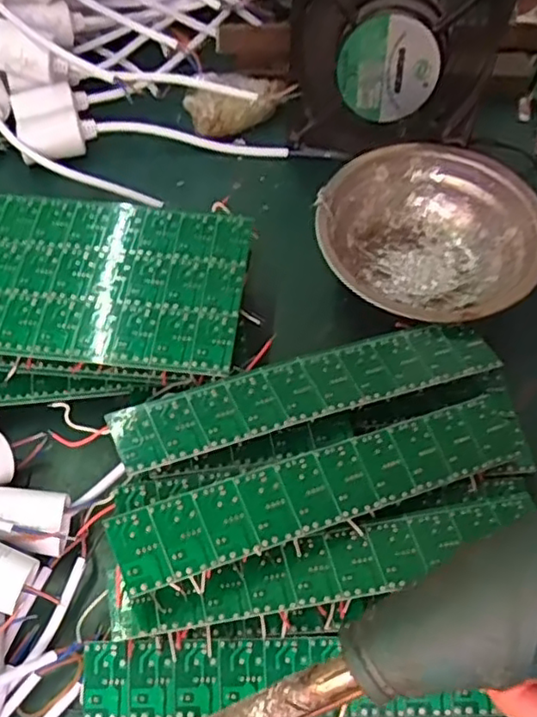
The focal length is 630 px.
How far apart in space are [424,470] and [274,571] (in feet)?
0.29

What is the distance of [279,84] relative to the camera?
0.52m

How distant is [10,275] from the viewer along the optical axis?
362 mm

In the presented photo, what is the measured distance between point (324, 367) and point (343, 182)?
13.6 cm

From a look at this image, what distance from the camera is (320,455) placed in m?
0.30

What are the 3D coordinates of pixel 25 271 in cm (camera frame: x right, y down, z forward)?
(-13.5, -4.3, 36.3)

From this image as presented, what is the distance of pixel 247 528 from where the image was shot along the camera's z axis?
0.889ft

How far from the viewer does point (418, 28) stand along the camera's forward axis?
429 millimetres

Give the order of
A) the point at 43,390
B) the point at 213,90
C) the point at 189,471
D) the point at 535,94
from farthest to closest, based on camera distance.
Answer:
1. the point at 535,94
2. the point at 213,90
3. the point at 43,390
4. the point at 189,471

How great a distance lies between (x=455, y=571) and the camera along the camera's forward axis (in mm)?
174

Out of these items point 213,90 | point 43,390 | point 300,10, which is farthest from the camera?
point 213,90

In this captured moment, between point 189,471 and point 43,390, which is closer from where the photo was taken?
point 189,471

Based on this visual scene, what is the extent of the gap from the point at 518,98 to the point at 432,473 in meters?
0.34

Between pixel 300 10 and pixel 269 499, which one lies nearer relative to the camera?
pixel 269 499

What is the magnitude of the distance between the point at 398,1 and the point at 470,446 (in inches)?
10.27

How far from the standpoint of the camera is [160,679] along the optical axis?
253mm

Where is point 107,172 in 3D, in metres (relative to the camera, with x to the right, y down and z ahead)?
(-0.118, -0.122, 0.495)

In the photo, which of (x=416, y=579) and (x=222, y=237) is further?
(x=222, y=237)

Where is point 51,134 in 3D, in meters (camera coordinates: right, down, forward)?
(-0.152, -0.143, 0.481)

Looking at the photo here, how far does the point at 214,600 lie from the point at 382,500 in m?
0.09

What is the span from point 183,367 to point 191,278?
60 millimetres

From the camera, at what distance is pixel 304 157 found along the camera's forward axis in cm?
49.9

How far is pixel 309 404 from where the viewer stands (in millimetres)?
317
